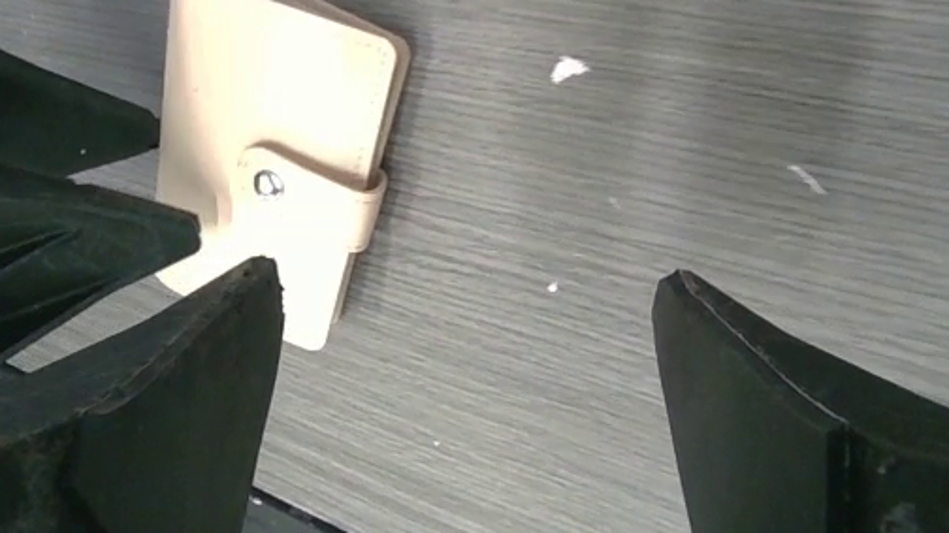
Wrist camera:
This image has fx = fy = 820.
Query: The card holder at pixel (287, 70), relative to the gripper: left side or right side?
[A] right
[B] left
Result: [B] left
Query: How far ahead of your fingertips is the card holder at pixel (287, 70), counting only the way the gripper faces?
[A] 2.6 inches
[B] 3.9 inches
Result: [B] 3.9 inches
